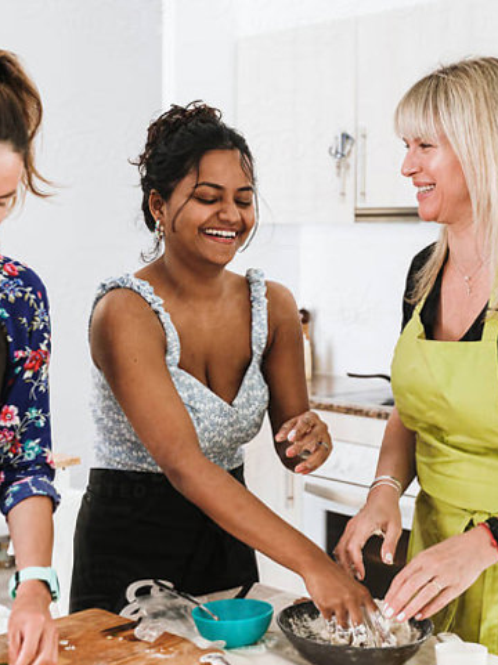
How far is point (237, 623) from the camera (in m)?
1.180
